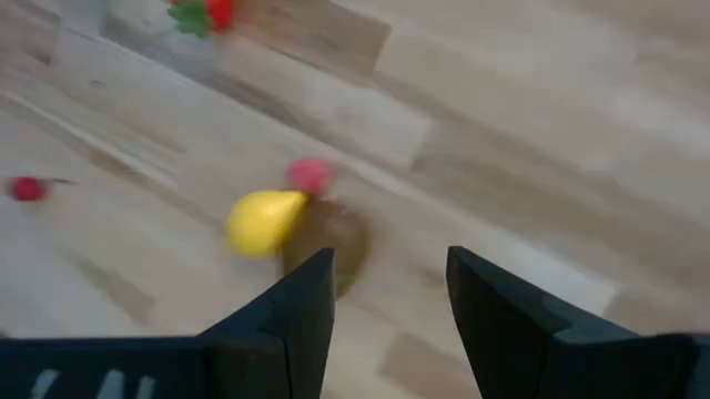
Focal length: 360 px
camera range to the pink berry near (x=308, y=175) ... 235 mm
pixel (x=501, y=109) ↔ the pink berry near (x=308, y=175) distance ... 127 mm
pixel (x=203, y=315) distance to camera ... 292 mm
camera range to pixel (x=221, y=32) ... 264 mm
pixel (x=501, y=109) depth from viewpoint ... 219 mm
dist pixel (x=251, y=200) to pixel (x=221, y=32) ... 131 mm
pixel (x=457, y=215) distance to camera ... 232 mm
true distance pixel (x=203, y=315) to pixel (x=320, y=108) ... 191 mm
